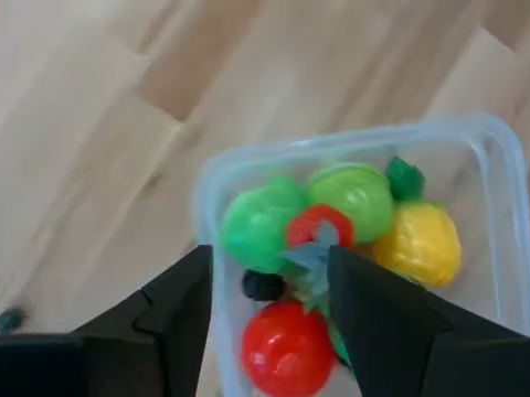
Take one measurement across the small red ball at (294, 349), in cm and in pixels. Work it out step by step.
Real size: about 5.2 cm
Edges: (242, 349), (332, 349)
Size in pixels = 332 - 242 = 90 px
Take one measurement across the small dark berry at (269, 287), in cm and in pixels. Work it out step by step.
Real size: about 2.7 cm
Edges: (242, 283), (284, 290)
Size in pixels = sqrt((284 - 242)^2 + (290 - 283)^2) = 43 px
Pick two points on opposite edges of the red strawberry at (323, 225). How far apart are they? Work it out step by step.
Real size: about 3.2 cm
Edges: (287, 225), (352, 225)
Size in pixels = 352 - 287 = 65 px
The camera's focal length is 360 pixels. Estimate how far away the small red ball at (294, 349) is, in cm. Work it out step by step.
Depth = focal length * real size / size in pixels = 360 * 5.2 / 90 = 20.8 cm
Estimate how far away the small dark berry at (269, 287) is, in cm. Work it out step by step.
Depth = focal length * real size / size in pixels = 360 * 2.7 / 43 = 22.6 cm
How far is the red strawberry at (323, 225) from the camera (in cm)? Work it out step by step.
Depth = focal length * real size / size in pixels = 360 * 3.2 / 65 = 17.7 cm
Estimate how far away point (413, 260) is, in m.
0.205
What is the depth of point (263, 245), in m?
0.188
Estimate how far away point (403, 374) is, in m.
0.067
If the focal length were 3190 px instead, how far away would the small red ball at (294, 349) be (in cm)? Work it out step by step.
Depth = focal length * real size / size in pixels = 3190 * 5.2 / 90 = 184.3 cm
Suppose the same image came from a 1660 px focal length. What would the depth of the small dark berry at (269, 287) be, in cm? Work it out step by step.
Depth = focal length * real size / size in pixels = 1660 * 2.7 / 43 = 104.2 cm
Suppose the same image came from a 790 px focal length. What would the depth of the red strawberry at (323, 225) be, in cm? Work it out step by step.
Depth = focal length * real size / size in pixels = 790 * 3.2 / 65 = 38.9 cm
